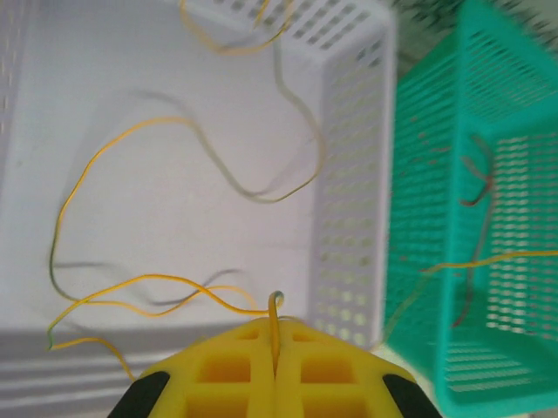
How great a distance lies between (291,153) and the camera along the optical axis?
1.025 ft

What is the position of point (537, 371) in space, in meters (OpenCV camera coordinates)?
(0.282, 0.170, 0.362)

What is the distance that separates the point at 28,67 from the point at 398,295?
0.332 meters

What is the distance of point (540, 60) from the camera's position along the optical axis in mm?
353

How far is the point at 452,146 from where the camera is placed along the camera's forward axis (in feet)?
0.883

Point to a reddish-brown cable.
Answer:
(490,184)

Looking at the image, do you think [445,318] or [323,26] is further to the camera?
[323,26]

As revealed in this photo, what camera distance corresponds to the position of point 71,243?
225mm

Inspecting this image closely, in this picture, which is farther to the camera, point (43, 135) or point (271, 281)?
point (271, 281)

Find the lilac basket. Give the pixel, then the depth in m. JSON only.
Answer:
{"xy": [349, 174], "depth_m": 0.290}

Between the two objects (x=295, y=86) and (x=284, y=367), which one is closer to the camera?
(x=284, y=367)

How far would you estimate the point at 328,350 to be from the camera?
7.3cm

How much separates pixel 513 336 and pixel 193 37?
18.88 inches

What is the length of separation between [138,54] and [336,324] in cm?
25.8

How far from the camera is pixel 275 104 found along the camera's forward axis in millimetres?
306

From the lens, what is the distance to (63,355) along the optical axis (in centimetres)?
22.0

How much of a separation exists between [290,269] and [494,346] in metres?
0.287

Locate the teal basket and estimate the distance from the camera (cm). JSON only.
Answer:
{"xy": [523, 104], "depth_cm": 42.3}

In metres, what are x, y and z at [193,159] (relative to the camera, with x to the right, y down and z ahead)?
(-0.062, -0.041, 0.268)

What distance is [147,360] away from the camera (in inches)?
9.62
